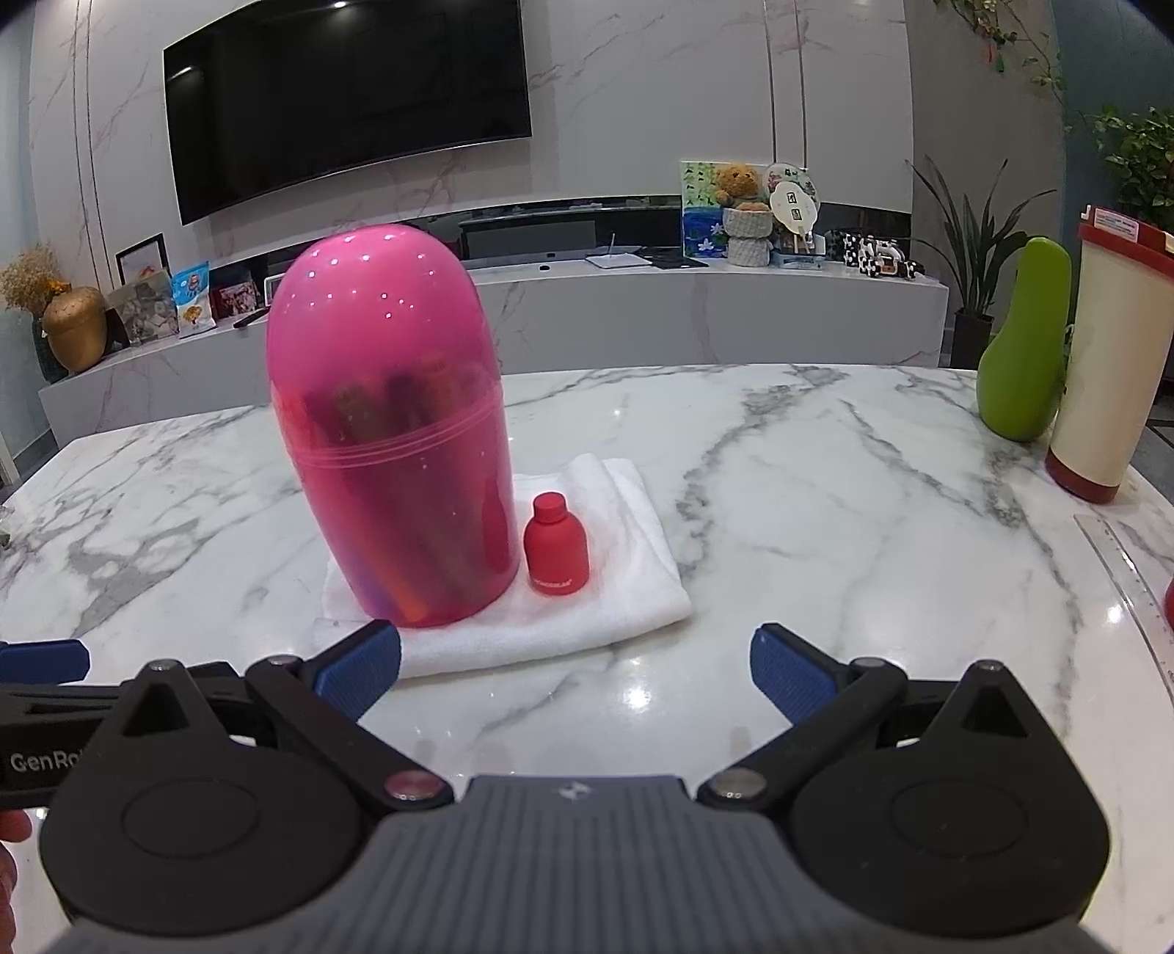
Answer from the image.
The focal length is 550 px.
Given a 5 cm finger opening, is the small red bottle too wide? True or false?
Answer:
False.
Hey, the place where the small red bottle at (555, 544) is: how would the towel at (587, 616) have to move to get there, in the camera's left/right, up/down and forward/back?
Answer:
Left 1.3 cm, then up 2.8 cm, then forward 0.6 cm.
